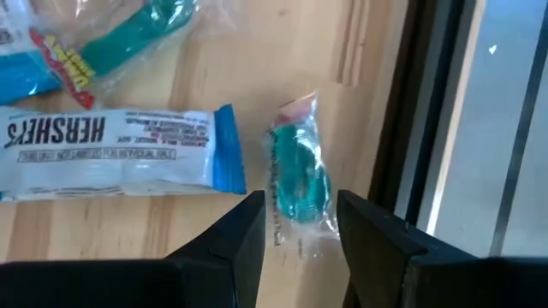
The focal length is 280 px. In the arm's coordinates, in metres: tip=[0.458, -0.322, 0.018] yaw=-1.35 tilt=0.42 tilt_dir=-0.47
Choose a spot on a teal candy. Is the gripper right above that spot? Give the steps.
Teal candy: at (298, 174)
Where the gripper would land: (301, 198)
Gap right in the picture: about -0.002 m
Gap up in the picture: about 0.011 m
Picture right, in the arm's axes = (cos(yaw), sin(yaw)) = (cos(-1.35), sin(-1.35)) = (0.219, -0.976)
Picture up, in the arm's axes = (-sin(yaw), cos(yaw)) = (0.976, 0.219)
Move = gap right * picture right + gap up * picture up = -0.002 * (0.219, -0.976) + 0.011 * (0.976, 0.219) = (0.010, 0.004) m
Goal = tip + move = (0.458, -0.322) + (0.010, 0.004) = (0.468, -0.318) m
Distance to move = sqrt(0.010^2 + 0.004^2) = 0.011 m
Lined up (within 0.02 m)? 0.011 < 0.02, so yes
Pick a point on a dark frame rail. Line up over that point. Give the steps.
Dark frame rail: at (428, 128)
Where the gripper would land: (301, 198)
Gap right in the picture: about 0.056 m
Gap up in the picture: about 0.029 m
Picture right, in the arm's axes = (cos(yaw), sin(yaw)) = (cos(-1.35), sin(-1.35)) = (0.219, -0.976)
Picture up, in the arm's axes = (-sin(yaw), cos(yaw)) = (0.976, 0.219)
Move = gap right * picture right + gap up * picture up = 0.056 * (0.219, -0.976) + 0.029 * (0.976, 0.219) = (0.041, -0.048) m
Goal = tip + move = (0.458, -0.322) + (0.041, -0.048) = (0.499, -0.370) m
Distance to move = sqrt(0.041^2 + (-0.048)^2) = 0.063 m
Already lined up (within 0.02 m)? 0.063 >= 0.02, so no
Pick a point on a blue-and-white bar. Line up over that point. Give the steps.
Blue-and-white bar: at (112, 150)
Where the gripper would land: (301, 198)
Gap right in the picture: about -0.067 m
Gap up in the picture: about 0.021 m
Picture right, in the arm's axes = (cos(yaw), sin(yaw)) = (cos(-1.35), sin(-1.35)) = (0.219, -0.976)
Picture up, in the arm's axes = (-sin(yaw), cos(yaw)) = (0.976, 0.219)
Move = gap right * picture right + gap up * picture up = -0.067 * (0.219, -0.976) + 0.021 * (0.976, 0.219) = (0.006, 0.070) m
Goal = tip + move = (0.458, -0.322) + (0.006, 0.070) = (0.464, -0.252) m
Distance to move = sqrt(0.006^2 + 0.070^2) = 0.070 m
Already lined up (within 0.02 m)? 0.070 >= 0.02, so no
